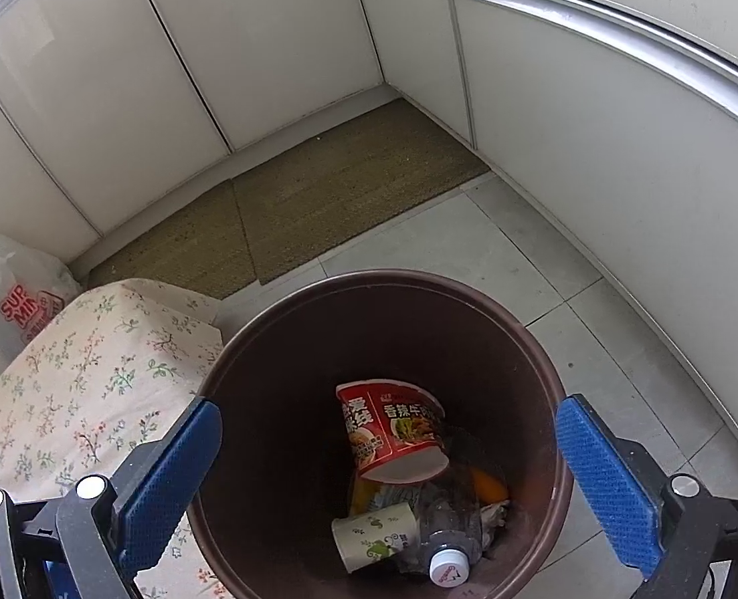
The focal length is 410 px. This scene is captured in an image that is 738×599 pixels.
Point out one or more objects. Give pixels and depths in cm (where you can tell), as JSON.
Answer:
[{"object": "woven mat", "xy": [312, 196], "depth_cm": 84.8}, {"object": "white plastic shopping bag", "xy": [1, 295]}, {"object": "white paper cup", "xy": [373, 535], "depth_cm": 35.0}, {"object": "clear plastic bottle", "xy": [449, 539]}, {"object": "bin", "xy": [257, 519], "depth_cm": 29.8}, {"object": "red noodle cup", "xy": [391, 428], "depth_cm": 37.1}]

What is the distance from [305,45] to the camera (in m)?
0.775

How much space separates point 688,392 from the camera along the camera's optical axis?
42.4 cm

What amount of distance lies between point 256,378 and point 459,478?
0.270m

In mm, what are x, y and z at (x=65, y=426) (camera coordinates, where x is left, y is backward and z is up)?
(336, -350, -142)

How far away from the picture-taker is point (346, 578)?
0.318 m

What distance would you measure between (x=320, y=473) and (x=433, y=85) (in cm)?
65.8

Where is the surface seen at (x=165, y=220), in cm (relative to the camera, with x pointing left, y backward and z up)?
(53.1, -97.0, 20.1)

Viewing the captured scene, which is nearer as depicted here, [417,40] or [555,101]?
[555,101]

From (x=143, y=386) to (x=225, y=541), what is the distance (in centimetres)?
18.3

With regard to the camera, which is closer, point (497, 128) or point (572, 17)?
point (572, 17)

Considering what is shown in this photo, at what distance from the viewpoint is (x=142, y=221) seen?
3.059 feet

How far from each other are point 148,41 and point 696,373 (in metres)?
1.057

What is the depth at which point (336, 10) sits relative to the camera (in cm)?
73.4

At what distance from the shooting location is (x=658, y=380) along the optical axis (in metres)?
0.450

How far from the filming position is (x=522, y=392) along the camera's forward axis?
272 mm

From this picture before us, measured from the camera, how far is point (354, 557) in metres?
0.331

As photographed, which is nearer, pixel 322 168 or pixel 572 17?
pixel 572 17
